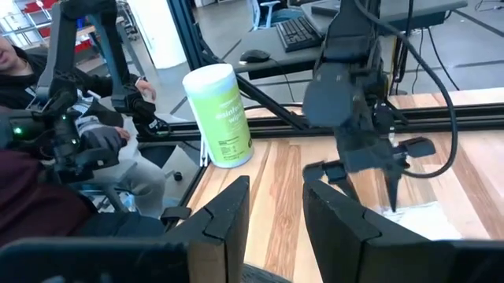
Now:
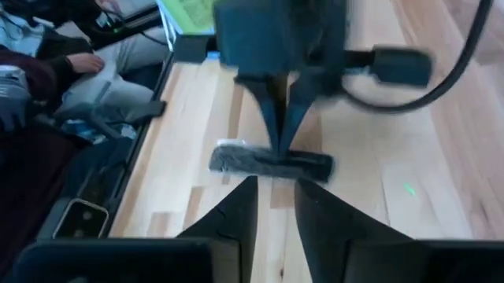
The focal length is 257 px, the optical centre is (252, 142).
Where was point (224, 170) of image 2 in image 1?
hidden
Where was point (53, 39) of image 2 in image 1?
[96, 110]
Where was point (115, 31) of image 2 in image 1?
[159, 133]
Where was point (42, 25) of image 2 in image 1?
[93, 97]
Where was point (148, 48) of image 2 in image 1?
hidden
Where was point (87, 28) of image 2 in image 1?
[141, 128]
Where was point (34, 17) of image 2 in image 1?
[88, 90]
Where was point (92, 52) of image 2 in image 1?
[122, 127]
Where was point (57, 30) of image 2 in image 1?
[100, 101]
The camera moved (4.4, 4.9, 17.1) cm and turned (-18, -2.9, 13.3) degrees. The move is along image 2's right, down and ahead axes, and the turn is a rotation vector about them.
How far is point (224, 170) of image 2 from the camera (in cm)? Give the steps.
Match in image 1: hidden, so can't triangulate
Estimated depth ≈ 25.5 cm
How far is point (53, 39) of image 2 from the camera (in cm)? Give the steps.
Match in image 1: (96, 110)
Lens distortion: small
Corrected for the turn = (96, 110) rotated by (18, 2.9, -13.3) degrees = (91, 64)
Parallax in x = 91 - 53 = 38 px
Pixels from centre = 91 - 252 = -161 px
Depth = (focal length * move right - pixels from centre * move ahead) / parallax = (257 * 4.4 - (-161) * 17.1) / 38 = (1130.8 - (-2753.1)) / 38 = 3883.9 / 38 = 102.2 cm
